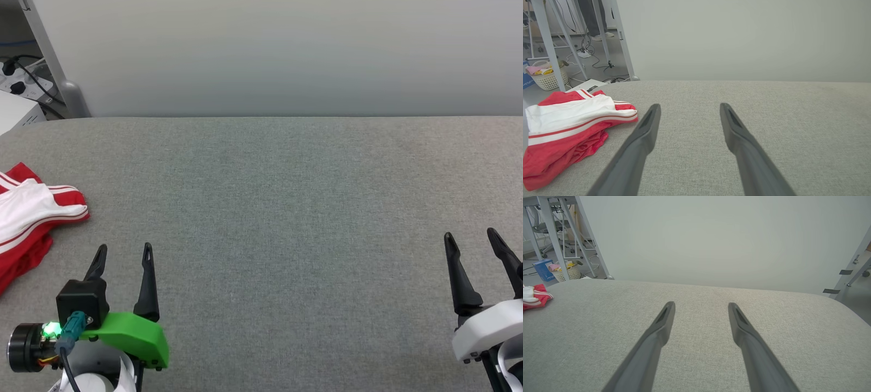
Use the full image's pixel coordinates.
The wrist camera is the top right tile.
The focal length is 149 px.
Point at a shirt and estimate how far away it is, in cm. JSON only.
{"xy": [571, 127], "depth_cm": 21.1}
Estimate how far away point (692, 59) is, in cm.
62.0
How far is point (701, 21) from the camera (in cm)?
53.1
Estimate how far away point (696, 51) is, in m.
0.598
